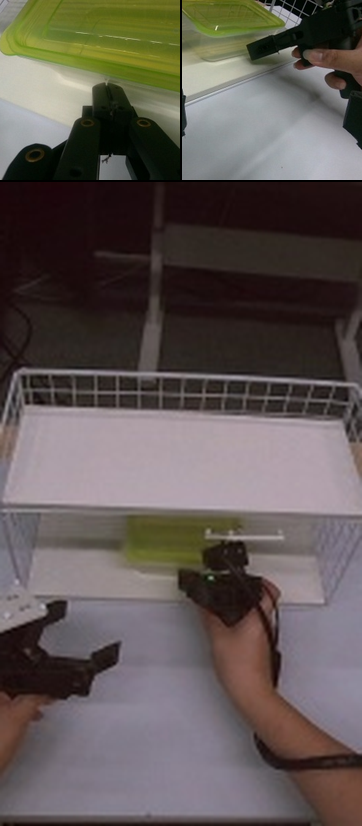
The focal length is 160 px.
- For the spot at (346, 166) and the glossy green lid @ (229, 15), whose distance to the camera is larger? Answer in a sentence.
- Of the two, the spot at (346, 166) and the glossy green lid @ (229, 15), the farther is the glossy green lid @ (229, 15).
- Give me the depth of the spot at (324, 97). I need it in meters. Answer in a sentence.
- The z-distance from the camera to the spot at (324, 97) is 0.276 metres.
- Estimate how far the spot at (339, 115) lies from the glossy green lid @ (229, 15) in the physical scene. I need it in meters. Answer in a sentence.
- In the real scene, the glossy green lid @ (229, 15) and the spot at (339, 115) are separated by 0.234 metres, point to point.
